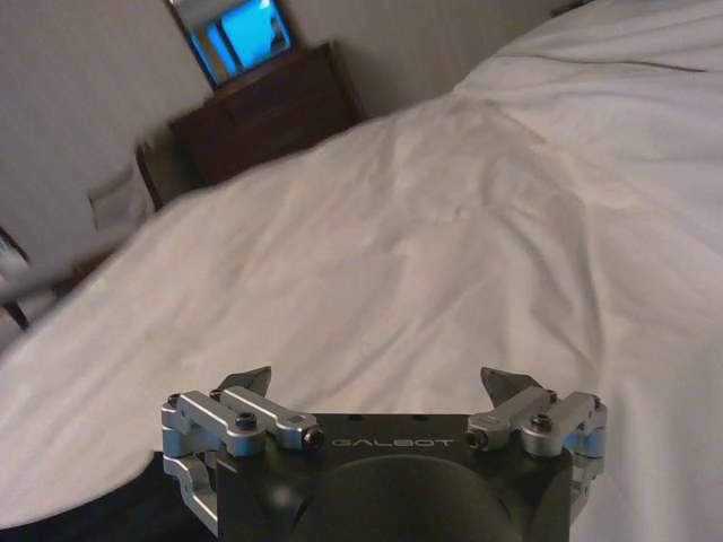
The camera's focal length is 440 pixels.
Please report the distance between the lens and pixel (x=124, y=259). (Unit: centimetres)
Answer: It's about 118.2 centimetres away.
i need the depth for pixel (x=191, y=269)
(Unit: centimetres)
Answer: Maybe 85.6 centimetres.
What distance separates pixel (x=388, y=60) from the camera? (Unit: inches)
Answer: Approximately 117.4 inches.
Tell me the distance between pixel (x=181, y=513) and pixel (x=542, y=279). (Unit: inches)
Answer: 15.0 inches or so.
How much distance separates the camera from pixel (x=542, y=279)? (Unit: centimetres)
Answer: It's about 43.1 centimetres away.
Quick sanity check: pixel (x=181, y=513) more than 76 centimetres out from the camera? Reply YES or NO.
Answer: NO
